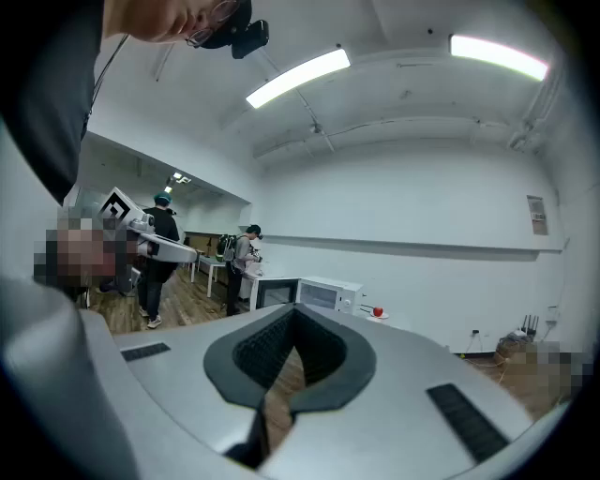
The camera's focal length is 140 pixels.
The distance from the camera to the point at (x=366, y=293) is 1.8 m.
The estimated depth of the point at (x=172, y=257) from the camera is 0.2 m.
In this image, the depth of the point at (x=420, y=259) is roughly 1.5 m.
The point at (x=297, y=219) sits 2.5 m from the camera.
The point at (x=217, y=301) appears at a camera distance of 2.6 m.
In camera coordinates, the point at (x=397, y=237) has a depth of 1.6 m.
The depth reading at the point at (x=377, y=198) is 1.8 m.
